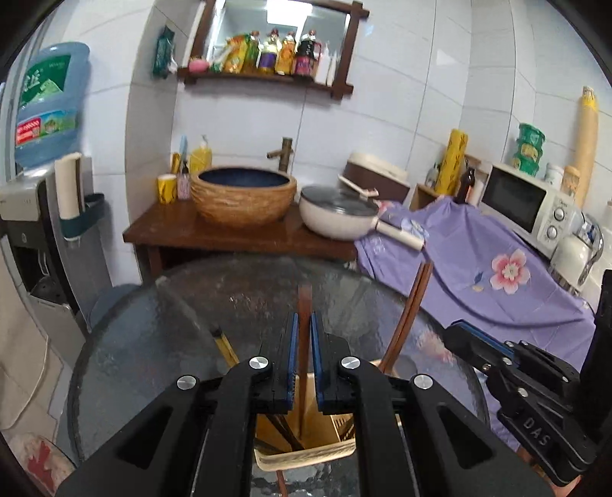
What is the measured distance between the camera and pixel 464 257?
2.476 ft

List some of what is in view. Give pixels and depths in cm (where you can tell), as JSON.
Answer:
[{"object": "brown chopstick", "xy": [304, 306], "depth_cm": 11.4}, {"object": "beige utensil basket", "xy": [306, 455]}]

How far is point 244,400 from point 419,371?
0.443m

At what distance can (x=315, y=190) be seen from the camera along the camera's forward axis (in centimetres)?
81.9

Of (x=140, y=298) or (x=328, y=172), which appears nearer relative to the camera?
(x=140, y=298)

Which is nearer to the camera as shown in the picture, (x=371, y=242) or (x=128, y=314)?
(x=128, y=314)

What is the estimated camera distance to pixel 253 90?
2.679 ft

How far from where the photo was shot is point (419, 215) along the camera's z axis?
0.982 meters

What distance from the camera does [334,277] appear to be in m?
0.611

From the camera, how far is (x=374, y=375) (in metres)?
0.061

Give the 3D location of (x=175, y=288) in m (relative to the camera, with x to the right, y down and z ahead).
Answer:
(-0.285, 0.069, 0.456)

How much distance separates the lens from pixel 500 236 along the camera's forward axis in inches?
26.02

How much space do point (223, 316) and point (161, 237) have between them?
0.396 metres

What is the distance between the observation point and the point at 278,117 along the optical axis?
906 millimetres

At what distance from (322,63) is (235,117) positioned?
0.446m

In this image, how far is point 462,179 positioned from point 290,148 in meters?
0.798

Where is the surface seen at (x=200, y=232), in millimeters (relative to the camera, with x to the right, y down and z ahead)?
(-331, -77, 682)
